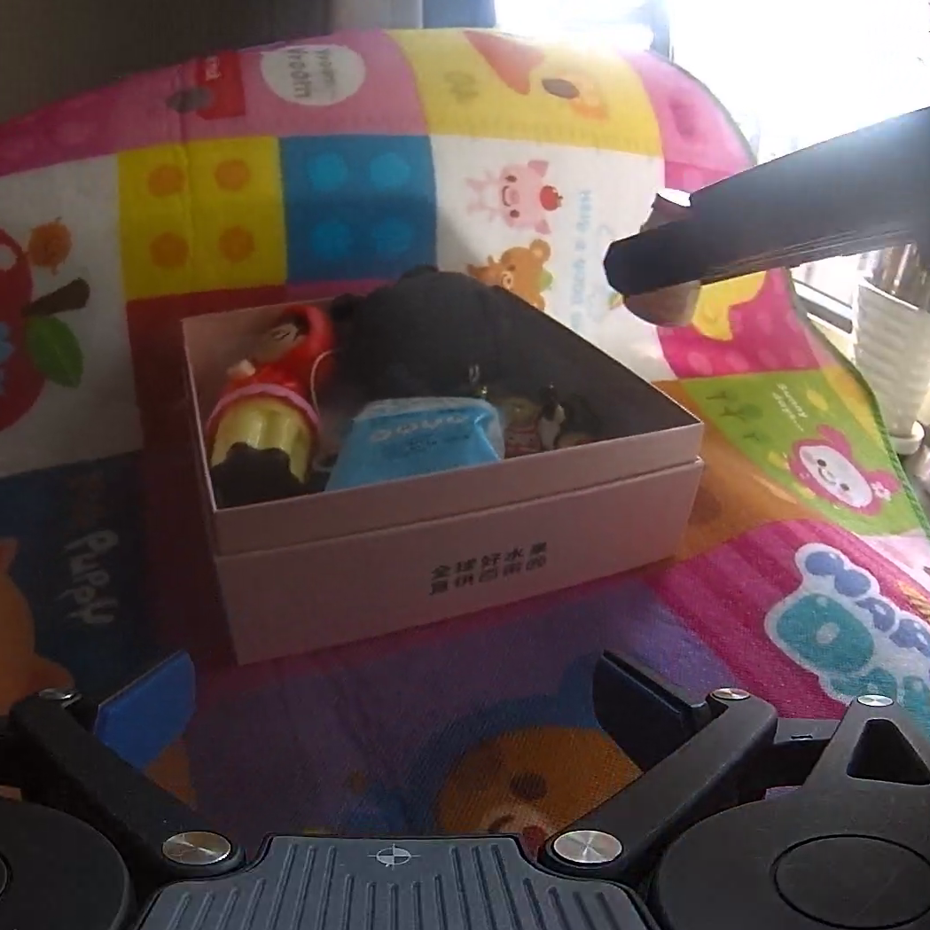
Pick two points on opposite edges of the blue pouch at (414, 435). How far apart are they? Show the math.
Actual span ~ 6.6 cm
Endpoints: (341, 449), (501, 420)
Apparent span = sqrt((501 - 341)**2 + (449 - 420)**2) = 163 px
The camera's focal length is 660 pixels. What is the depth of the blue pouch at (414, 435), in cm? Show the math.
Distance from the camera = focal length * actual span / apparent span = 660 * 6.6 / 163 = 26.7 cm
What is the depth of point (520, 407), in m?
0.348
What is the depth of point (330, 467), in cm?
29.8
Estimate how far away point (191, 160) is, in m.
0.355
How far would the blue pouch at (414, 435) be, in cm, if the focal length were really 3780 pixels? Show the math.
Distance from the camera = focal length * actual span / apparent span = 3780 * 6.6 / 163 = 153.1 cm
